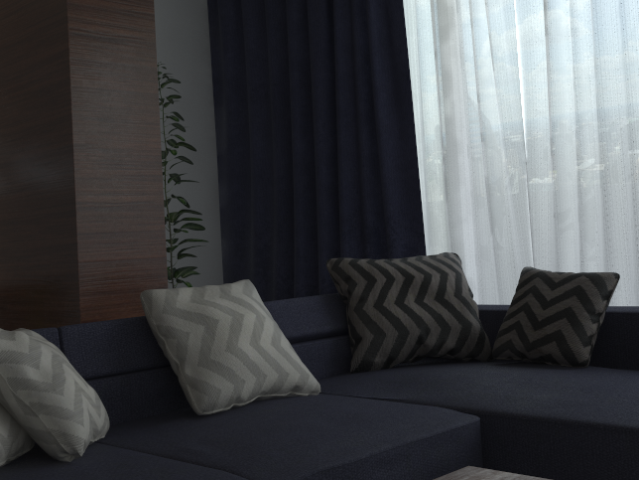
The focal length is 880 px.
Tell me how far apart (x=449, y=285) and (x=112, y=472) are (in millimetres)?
1772

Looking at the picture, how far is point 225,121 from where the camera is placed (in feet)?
18.0

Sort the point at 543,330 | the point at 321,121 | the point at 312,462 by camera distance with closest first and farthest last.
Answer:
the point at 312,462
the point at 543,330
the point at 321,121

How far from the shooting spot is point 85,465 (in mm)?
2122

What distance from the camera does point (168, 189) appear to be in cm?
534

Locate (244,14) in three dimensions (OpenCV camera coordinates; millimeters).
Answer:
(-462, -1389, 5334)

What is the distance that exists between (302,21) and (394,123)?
3.06ft

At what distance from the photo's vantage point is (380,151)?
15.2ft

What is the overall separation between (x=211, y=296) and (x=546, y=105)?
2032mm

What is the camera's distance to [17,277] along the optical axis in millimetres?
4115

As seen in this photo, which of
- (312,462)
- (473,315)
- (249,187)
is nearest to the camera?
(312,462)

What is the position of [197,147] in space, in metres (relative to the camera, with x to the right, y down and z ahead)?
(-0.77, -0.58, 5.51)

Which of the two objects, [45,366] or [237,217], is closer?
[45,366]

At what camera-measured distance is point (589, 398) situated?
254 cm

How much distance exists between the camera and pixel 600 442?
2317 mm

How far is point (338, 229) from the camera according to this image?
4951 millimetres

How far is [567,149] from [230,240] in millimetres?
2330

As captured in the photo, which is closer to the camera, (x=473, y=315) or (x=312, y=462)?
(x=312, y=462)

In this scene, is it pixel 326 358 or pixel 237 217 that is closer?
pixel 326 358

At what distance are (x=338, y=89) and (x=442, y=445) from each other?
2790 millimetres

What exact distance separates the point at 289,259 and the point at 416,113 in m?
1.22

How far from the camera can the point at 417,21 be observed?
4.52 metres

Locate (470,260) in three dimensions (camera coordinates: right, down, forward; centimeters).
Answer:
(76, 10, 441)
